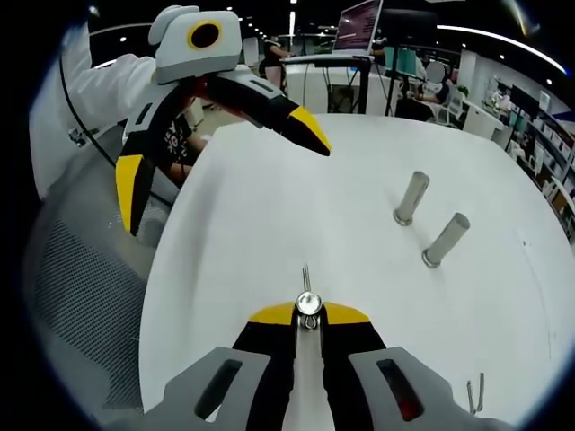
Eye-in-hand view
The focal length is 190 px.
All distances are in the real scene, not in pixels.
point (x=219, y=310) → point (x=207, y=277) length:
38 mm
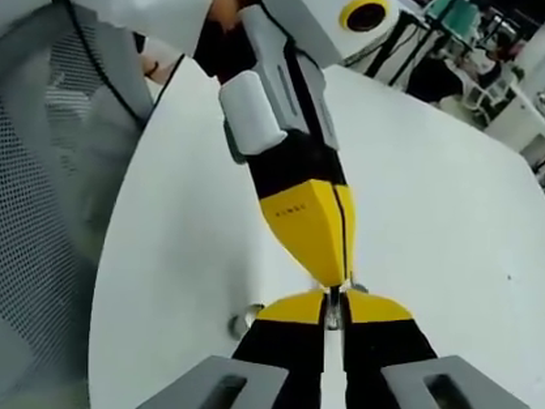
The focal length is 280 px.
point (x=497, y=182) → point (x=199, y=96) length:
687 mm
